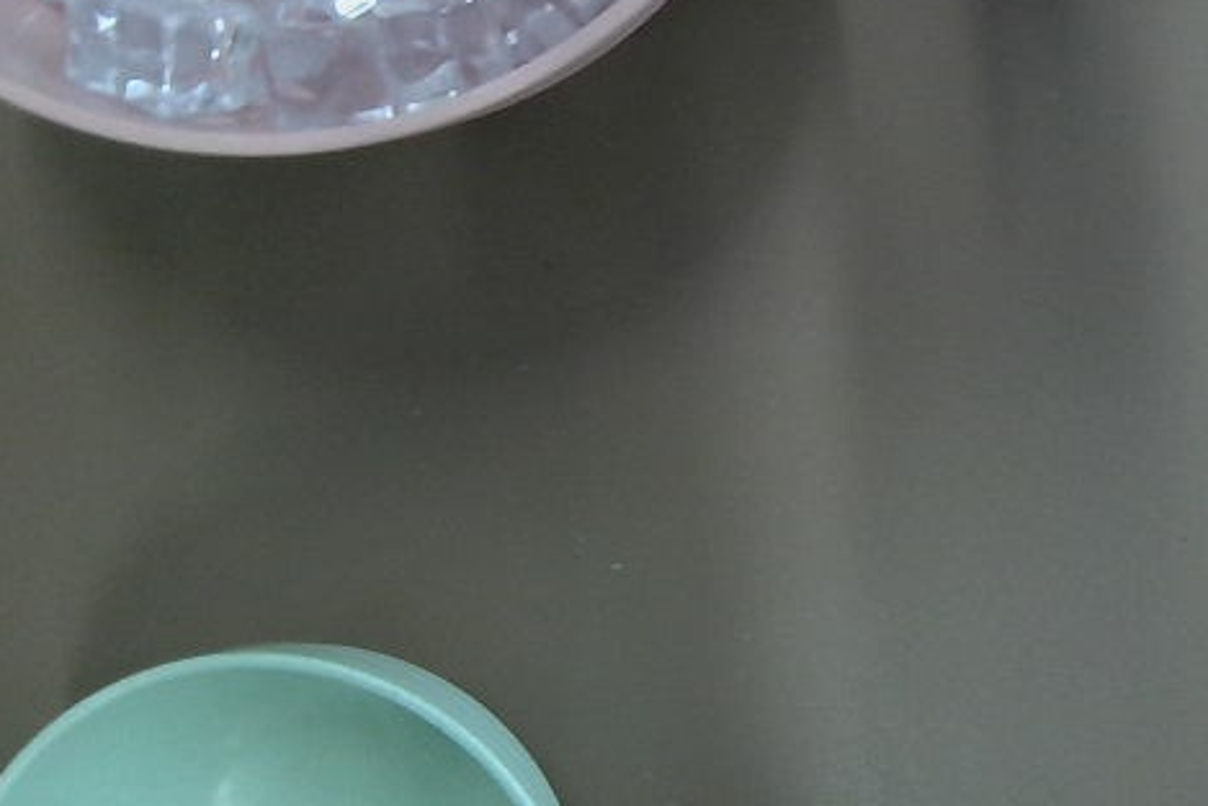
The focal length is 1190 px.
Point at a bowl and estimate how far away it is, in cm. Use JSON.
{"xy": [269, 778], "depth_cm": 30.2}
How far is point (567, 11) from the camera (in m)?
0.228
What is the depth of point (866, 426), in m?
0.298
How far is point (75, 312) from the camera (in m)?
0.302
